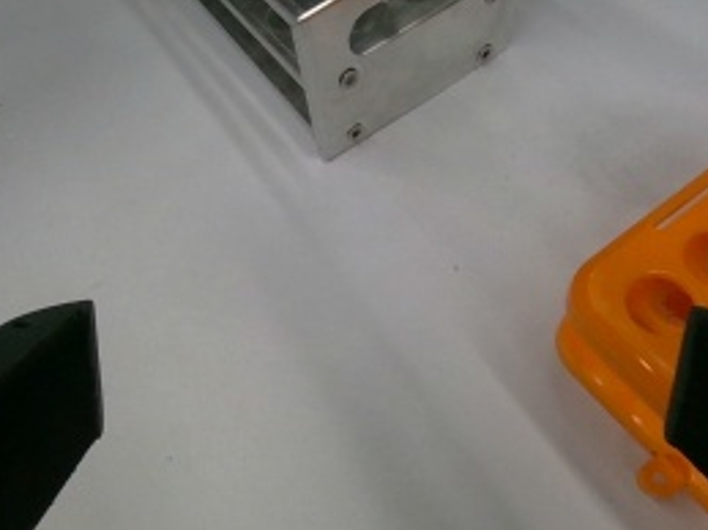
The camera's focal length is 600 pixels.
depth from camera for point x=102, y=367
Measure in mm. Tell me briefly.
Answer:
225 millimeters from the camera.
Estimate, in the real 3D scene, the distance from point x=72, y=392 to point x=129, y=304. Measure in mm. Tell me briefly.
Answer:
About 165 millimeters apart.
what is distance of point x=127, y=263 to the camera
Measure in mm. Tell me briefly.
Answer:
About 245 millimeters from the camera.
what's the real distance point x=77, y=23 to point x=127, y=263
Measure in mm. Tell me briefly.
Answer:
Estimated: 162 millimeters.
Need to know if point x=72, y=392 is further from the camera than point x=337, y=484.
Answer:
No
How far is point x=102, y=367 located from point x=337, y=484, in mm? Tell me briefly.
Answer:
Looks like 102 millimeters.
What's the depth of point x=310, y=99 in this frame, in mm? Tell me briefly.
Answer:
Maybe 228 millimeters.
